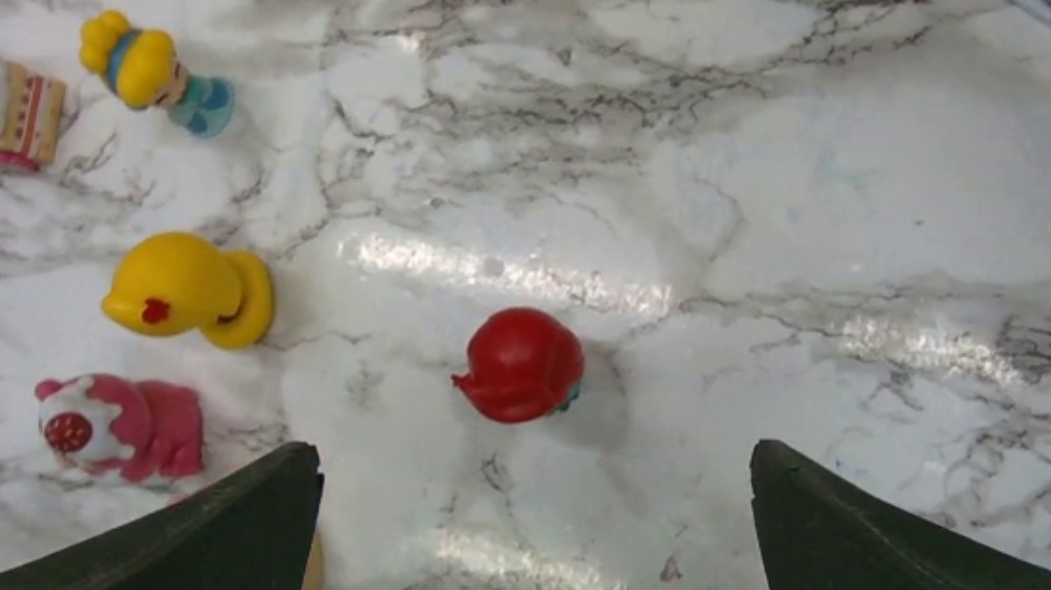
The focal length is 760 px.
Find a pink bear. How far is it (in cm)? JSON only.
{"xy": [127, 427], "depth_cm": 26.0}
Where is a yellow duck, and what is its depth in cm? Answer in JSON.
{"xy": [175, 287], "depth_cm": 24.9}
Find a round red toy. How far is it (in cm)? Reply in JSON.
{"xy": [525, 358], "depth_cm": 21.7}
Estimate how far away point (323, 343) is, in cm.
28.9
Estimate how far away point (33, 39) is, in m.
0.338
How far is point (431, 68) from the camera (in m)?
0.284
